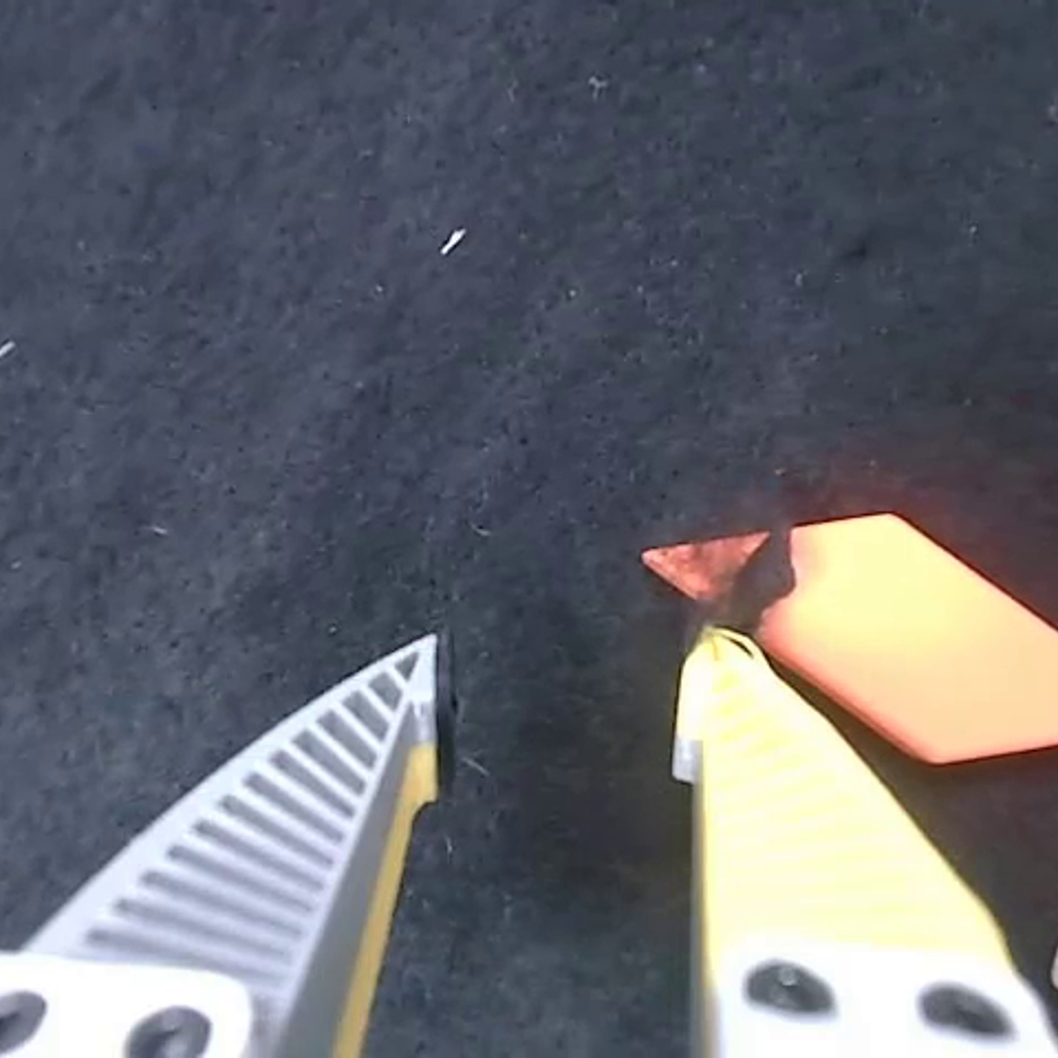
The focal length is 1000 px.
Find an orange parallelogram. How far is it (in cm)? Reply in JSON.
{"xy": [929, 638], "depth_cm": 14.0}
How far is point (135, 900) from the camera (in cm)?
8.5
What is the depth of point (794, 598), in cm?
14.0
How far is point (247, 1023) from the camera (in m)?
0.071
